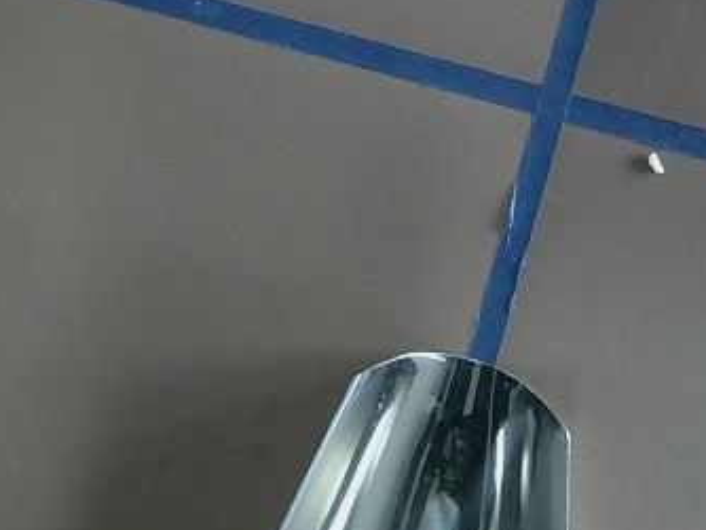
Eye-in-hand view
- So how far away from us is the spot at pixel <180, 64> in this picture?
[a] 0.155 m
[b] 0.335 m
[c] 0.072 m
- b
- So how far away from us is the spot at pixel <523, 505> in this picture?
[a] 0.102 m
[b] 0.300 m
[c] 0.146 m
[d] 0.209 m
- b
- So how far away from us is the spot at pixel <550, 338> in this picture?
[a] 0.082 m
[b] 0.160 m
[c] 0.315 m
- c
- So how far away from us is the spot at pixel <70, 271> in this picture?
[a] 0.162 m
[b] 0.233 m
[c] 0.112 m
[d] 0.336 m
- d
